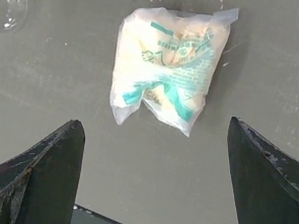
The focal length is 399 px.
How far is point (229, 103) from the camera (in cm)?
30.3
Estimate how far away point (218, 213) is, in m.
0.318
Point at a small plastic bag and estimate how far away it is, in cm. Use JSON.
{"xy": [167, 68], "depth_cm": 27.0}
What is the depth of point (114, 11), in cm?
31.2
